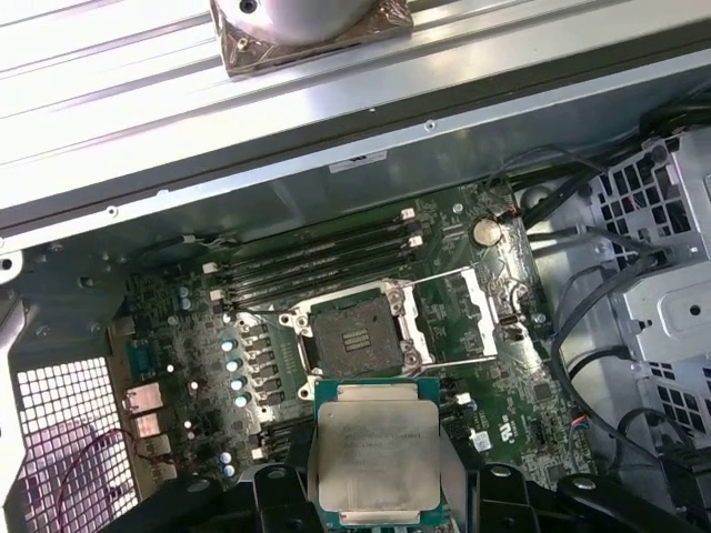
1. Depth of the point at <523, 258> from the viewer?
approx. 32.8 cm
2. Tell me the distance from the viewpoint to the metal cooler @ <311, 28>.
approx. 34.2 cm
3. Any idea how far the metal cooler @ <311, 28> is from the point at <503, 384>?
approx. 30.8 cm
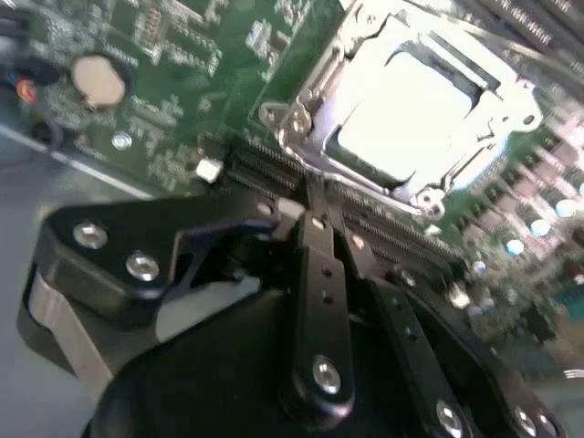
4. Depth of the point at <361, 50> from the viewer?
approx. 13.3 cm
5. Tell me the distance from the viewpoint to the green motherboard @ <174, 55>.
approx. 14.3 cm
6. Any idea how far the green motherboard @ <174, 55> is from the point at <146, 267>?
approx. 10.6 cm
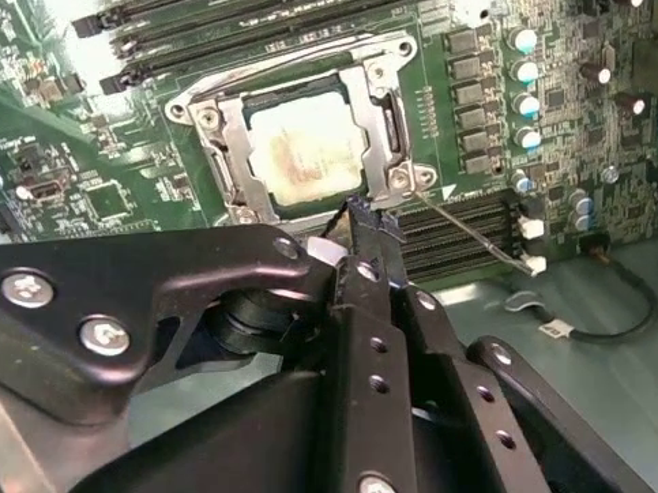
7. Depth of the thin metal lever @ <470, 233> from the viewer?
approx. 25.3 cm
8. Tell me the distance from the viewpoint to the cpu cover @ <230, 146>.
approx. 22.2 cm
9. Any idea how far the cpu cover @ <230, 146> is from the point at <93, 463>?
approx. 17.2 cm
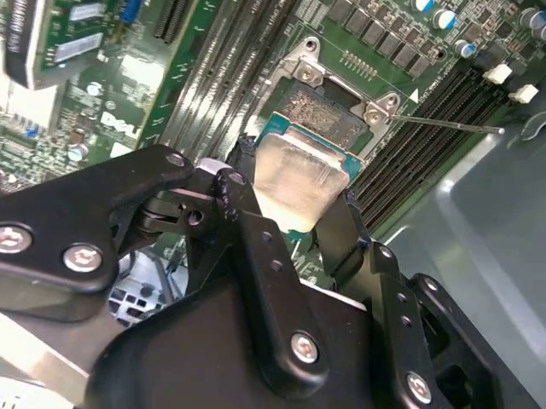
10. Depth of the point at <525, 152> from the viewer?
approx. 18.0 cm
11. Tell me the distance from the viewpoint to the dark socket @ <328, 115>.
approx. 19.6 cm
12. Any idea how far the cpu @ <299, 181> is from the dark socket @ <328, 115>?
approx. 7.1 cm
